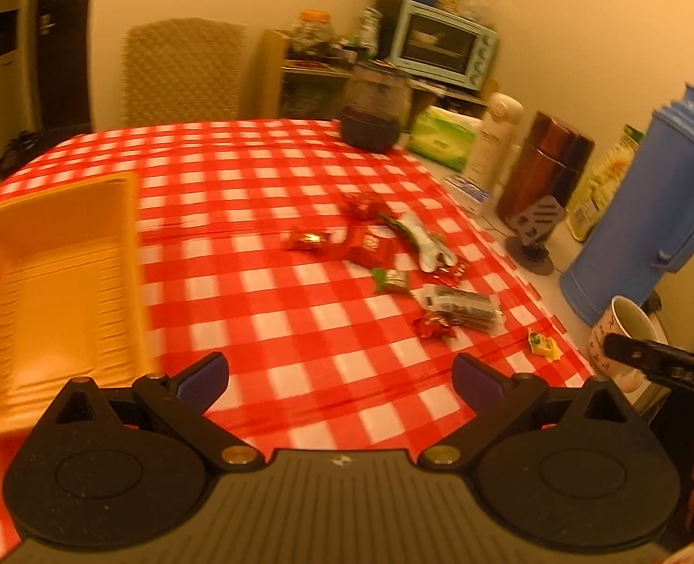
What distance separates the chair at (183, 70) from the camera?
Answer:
91.2 centimeters.
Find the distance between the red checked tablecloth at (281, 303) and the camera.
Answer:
31.2 centimeters.
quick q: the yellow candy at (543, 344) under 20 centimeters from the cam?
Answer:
No.
